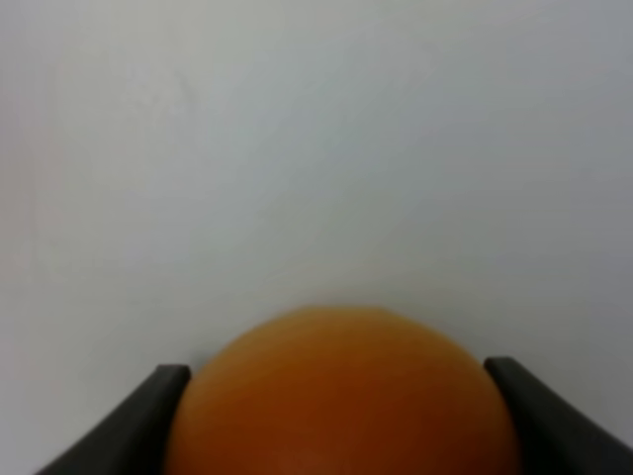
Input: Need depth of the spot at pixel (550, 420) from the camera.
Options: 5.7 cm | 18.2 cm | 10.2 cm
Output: 10.2 cm
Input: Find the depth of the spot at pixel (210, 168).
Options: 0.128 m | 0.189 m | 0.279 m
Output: 0.128 m
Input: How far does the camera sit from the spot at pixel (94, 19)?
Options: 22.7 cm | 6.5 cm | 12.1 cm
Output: 12.1 cm
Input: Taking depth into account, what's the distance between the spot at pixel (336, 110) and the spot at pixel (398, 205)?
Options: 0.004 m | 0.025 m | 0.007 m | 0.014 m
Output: 0.025 m
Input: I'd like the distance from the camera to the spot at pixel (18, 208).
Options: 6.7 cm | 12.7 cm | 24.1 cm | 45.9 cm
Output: 12.7 cm
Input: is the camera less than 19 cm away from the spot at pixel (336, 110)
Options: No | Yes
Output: Yes
